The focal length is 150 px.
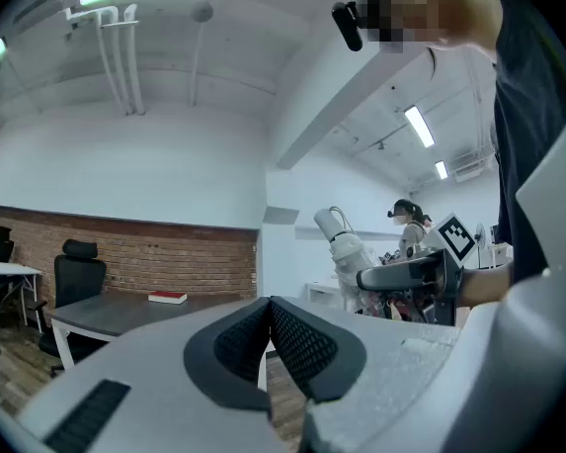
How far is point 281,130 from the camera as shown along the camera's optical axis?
5.367 ft

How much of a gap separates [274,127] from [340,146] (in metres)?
1.795

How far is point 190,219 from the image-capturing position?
134.5cm

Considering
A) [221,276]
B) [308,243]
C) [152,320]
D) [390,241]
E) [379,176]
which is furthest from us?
[379,176]

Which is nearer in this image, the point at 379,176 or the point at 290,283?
the point at 290,283

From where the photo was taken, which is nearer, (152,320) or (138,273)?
(152,320)

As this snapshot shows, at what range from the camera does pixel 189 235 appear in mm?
1429

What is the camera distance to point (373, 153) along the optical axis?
3.114 m

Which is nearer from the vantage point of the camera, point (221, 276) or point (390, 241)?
point (221, 276)

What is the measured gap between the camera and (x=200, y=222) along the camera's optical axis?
4.560 ft

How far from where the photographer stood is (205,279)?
4.670ft

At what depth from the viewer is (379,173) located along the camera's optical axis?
3920 mm

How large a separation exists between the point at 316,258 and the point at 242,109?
2.566m

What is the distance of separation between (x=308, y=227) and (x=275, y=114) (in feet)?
5.588

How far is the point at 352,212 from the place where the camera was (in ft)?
8.798

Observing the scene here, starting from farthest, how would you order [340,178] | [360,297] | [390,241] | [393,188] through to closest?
[393,188] → [390,241] → [340,178] → [360,297]

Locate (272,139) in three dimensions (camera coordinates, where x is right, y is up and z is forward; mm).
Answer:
(-137, 1189, 1861)

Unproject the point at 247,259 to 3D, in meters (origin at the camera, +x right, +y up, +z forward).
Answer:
(-0.412, -0.391, 1.697)

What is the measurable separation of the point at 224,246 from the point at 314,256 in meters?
1.277

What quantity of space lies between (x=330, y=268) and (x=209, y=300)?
179.0 centimetres

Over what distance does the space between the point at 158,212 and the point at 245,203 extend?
3.080ft

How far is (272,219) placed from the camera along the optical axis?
1.696 m

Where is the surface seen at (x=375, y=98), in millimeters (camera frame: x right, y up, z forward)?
(1547, 2035, 1742)
